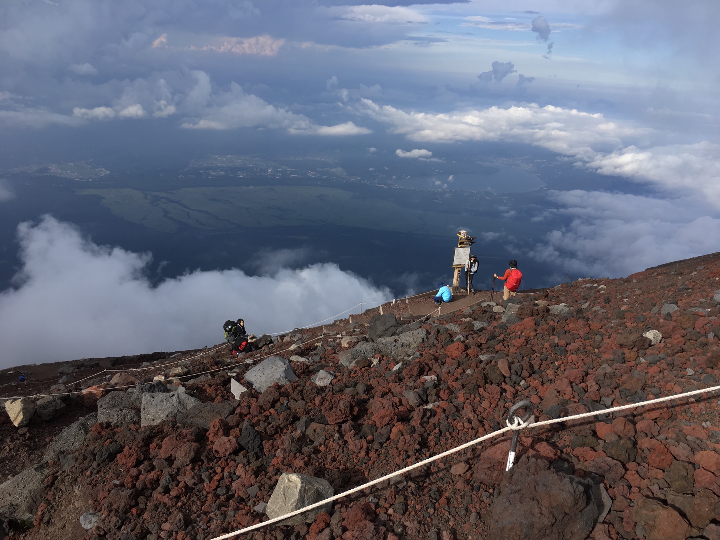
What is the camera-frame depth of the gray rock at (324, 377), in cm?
643.4
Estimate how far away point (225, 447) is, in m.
4.754
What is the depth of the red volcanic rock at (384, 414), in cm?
482.4
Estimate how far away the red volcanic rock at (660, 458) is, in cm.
363.7
